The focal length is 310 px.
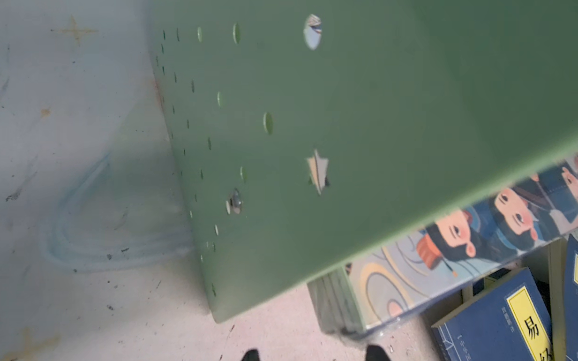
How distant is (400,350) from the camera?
0.827 ft

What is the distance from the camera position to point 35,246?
0.664 ft

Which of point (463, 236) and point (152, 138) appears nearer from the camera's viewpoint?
point (463, 236)

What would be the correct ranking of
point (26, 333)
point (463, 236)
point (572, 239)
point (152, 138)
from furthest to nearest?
1. point (572, 239)
2. point (152, 138)
3. point (26, 333)
4. point (463, 236)

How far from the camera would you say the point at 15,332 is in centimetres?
18.3

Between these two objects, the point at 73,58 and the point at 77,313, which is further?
the point at 73,58

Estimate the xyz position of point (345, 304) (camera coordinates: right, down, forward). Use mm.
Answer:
(17, 34, 92)

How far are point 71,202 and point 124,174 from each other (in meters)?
0.035

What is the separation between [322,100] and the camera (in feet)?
0.208

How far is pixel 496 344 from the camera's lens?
0.848ft

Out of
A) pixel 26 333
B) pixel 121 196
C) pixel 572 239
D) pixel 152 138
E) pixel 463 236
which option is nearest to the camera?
pixel 463 236

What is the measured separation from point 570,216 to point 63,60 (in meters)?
0.345

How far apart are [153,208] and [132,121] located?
0.069 meters

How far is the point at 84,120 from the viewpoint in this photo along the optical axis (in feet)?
0.797

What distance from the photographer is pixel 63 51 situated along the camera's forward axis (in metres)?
0.260

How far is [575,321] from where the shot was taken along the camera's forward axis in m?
0.283

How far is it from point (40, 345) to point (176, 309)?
7.0 cm

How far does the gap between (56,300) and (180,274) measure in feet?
0.220

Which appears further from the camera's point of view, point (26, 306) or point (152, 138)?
point (152, 138)

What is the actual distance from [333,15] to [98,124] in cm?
23.9

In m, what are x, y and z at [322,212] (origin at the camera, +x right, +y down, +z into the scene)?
(0.008, 0.007, 0.070)

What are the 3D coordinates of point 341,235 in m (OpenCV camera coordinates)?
(0.011, 0.011, 0.064)

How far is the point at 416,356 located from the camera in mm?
255
